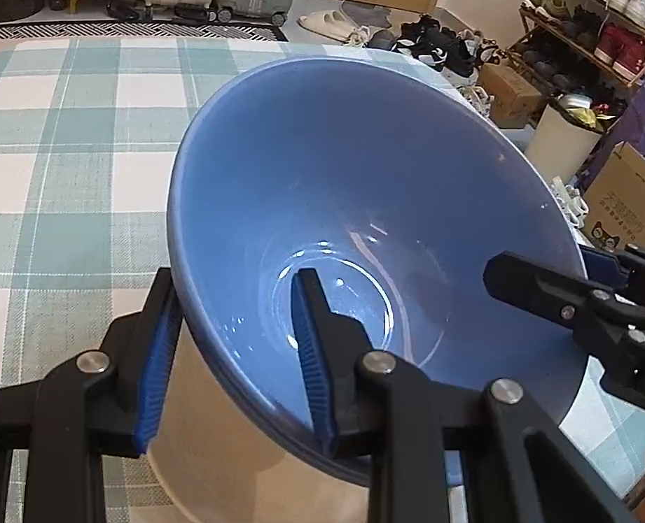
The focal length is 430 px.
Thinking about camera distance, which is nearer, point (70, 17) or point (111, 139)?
point (111, 139)

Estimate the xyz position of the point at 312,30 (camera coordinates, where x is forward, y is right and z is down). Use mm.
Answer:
(2085, -19, -1235)

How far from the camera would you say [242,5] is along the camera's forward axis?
1.889 meters

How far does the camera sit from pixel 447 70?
7.130ft

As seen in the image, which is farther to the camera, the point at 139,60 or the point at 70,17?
the point at 70,17

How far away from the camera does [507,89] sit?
6.088 feet

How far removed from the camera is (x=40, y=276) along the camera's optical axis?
33.6cm

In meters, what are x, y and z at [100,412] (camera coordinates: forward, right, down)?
(0.073, -0.041, 0.032)

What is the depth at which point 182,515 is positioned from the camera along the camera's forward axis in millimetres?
267

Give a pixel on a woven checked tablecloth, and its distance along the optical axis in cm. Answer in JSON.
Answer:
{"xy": [24, 149], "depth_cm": 41.4}

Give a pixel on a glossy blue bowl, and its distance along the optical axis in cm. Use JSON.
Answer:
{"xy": [360, 219], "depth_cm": 22.0}

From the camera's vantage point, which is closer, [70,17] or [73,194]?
[73,194]

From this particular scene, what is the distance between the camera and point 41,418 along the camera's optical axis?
0.064 m

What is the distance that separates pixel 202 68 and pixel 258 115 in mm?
533

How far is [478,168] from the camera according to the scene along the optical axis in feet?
0.705

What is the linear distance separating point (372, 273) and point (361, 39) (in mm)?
2066

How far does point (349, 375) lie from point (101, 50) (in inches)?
28.06

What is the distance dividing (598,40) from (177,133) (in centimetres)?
206.9

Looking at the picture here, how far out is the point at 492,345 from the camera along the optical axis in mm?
201
